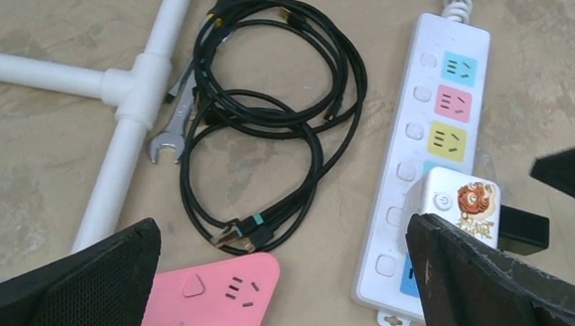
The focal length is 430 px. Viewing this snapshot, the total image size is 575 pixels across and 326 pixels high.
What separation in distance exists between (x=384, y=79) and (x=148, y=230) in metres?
0.35

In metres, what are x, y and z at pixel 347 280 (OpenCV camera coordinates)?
(0.050, 0.098, 0.361)

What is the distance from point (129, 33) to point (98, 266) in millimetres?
384

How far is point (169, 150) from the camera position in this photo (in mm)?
395

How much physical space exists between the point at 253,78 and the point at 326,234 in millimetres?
169

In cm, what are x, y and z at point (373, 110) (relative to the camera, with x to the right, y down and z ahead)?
(8.6, -5.3, 42.4)

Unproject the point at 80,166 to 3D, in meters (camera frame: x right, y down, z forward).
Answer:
(-0.178, 0.003, 0.385)

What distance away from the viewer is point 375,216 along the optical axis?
1.155ft

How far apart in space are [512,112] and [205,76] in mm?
312

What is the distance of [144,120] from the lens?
1.236 ft

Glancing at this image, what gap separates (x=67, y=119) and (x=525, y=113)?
0.45 m

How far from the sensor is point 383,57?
0.45 meters

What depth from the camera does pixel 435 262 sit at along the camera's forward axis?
13.0 cm

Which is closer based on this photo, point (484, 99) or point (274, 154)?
point (274, 154)

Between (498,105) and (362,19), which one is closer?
(498,105)

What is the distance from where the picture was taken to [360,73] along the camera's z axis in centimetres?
42.9

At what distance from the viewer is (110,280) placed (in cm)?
11.5

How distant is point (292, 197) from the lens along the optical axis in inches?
14.41

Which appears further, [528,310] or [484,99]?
[484,99]

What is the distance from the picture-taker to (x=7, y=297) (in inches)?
3.40

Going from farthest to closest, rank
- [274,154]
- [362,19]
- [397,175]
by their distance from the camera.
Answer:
[362,19] → [274,154] → [397,175]

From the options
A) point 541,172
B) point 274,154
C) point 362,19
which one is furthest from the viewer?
point 362,19

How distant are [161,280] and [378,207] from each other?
17.6cm
